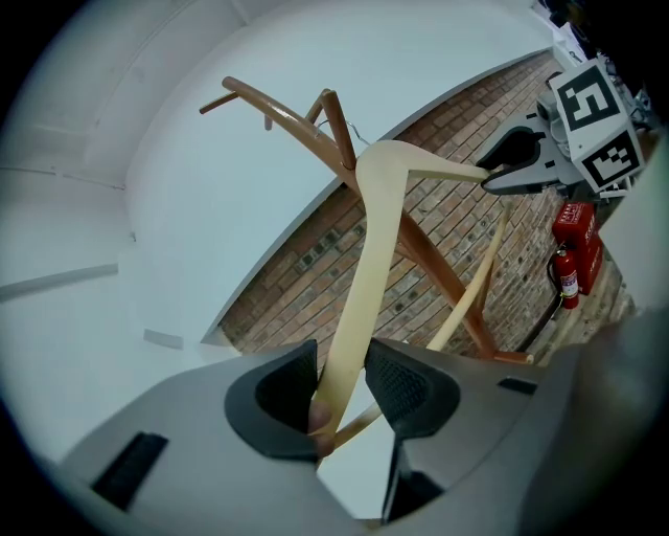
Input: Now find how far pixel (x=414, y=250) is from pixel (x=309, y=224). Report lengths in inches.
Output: I'd say 20.0 inches.
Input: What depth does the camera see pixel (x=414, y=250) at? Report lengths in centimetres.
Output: Its depth is about 18.8 centimetres.
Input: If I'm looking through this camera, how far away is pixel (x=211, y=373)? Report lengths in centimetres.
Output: Close to 4.4 centimetres.
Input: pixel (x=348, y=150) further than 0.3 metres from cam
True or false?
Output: False
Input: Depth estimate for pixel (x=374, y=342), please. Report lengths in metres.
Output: It's roughly 0.087 metres from the lens.
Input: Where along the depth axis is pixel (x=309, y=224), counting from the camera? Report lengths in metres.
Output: Roughly 0.626 metres from the viewpoint.
